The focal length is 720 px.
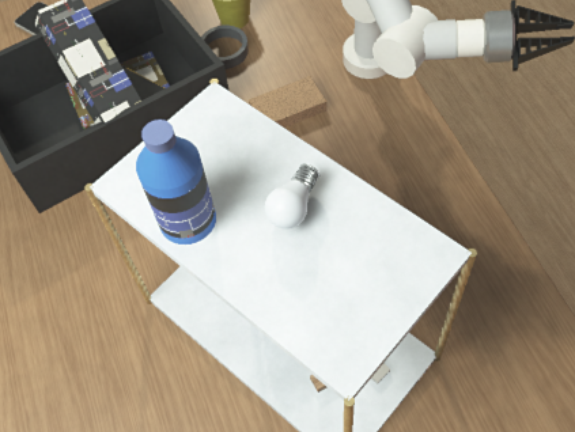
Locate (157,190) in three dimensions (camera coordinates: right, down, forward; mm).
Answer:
(-127, -25, 700)

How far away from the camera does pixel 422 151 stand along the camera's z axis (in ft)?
4.03

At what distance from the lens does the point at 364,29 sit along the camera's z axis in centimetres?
123.9

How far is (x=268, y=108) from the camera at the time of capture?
126.1 cm

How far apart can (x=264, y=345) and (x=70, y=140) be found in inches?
17.48

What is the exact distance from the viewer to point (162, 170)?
27.01 inches

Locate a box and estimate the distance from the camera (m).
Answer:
(291, 102), 1.265 m

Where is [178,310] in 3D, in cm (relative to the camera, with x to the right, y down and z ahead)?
(-16.4, 14.2, 108.6)

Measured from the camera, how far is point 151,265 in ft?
3.75

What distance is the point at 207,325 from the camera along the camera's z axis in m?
1.07

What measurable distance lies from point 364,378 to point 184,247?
0.24 m

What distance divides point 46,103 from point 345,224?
0.77 metres

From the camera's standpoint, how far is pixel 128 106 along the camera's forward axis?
1.16m

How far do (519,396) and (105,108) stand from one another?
761 millimetres

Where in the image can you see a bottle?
(176, 185)

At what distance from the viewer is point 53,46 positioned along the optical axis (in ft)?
3.79
